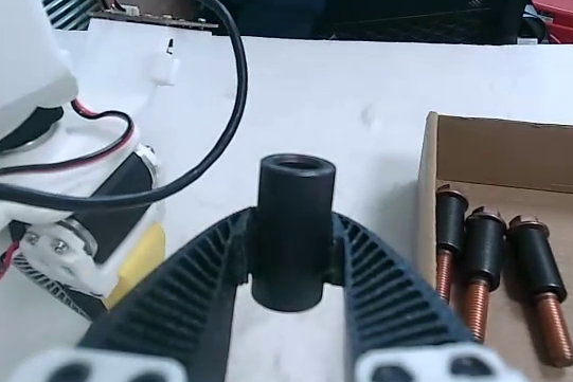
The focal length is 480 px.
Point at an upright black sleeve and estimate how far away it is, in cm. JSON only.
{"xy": [298, 194], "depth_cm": 11.9}
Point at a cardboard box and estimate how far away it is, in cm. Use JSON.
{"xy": [531, 146], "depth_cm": 26.5}
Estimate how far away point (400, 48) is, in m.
0.426
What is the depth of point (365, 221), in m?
0.270
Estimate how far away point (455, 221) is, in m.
0.248
